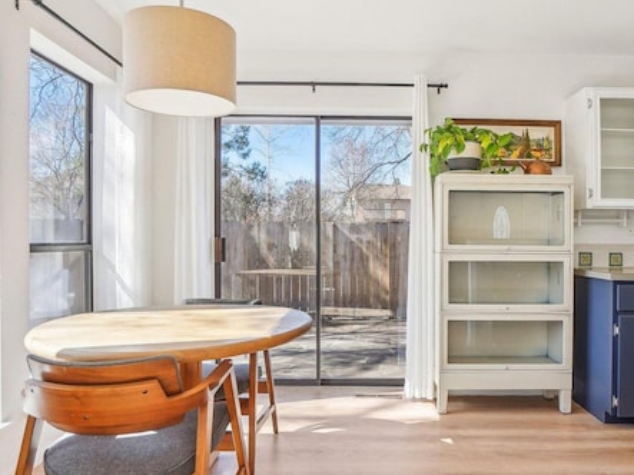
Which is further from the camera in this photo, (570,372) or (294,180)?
(294,180)

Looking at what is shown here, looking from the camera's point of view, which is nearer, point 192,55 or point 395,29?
point 192,55

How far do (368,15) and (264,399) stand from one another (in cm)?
251

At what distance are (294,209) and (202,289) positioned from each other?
86 cm

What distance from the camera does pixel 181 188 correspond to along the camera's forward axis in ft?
11.6

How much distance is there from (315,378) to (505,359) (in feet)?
4.50

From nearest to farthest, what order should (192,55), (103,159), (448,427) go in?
1. (192,55)
2. (448,427)
3. (103,159)

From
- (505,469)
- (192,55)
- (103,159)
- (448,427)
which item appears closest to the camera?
(192,55)

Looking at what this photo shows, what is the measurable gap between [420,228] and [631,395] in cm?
160

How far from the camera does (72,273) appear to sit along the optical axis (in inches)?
121

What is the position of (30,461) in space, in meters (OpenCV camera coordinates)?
(-0.81, 0.64, 1.50)

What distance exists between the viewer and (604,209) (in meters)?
3.30

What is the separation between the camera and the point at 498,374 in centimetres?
305

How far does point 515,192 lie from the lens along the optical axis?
3.24 metres

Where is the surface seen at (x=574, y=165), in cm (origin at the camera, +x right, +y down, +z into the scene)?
(176, -49, 334)

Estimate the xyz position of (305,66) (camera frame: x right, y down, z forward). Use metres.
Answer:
(-0.07, -1.19, 3.62)

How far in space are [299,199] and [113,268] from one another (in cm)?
131

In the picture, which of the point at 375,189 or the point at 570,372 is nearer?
the point at 570,372

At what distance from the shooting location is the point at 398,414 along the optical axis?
9.94ft

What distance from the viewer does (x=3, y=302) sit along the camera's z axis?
2264 mm

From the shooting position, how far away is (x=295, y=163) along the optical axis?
3.76 meters

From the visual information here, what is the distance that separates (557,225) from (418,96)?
1250 millimetres

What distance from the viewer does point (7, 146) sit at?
2328 millimetres
